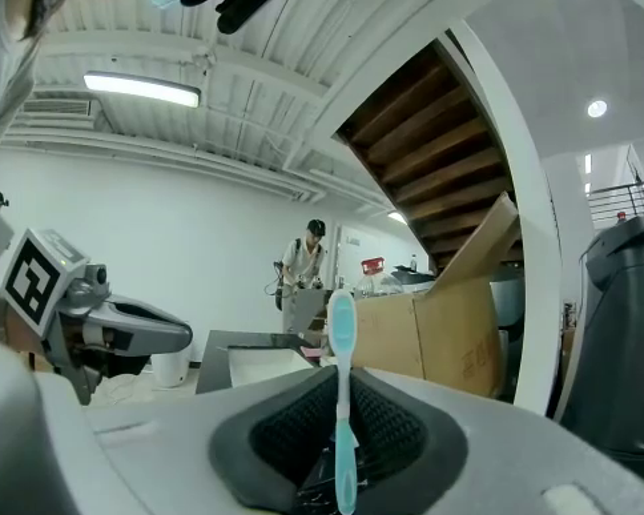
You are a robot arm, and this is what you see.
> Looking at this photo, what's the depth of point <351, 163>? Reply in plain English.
The distance from the camera to point <351, 163> is 218.3 centimeters.
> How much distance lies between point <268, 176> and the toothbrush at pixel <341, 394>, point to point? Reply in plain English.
The actual distance between point <268, 176> and the toothbrush at pixel <341, 394> is close to 267.7 centimeters.
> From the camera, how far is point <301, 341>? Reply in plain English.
The range from the camera to point <301, 341> is 103.4 centimeters.
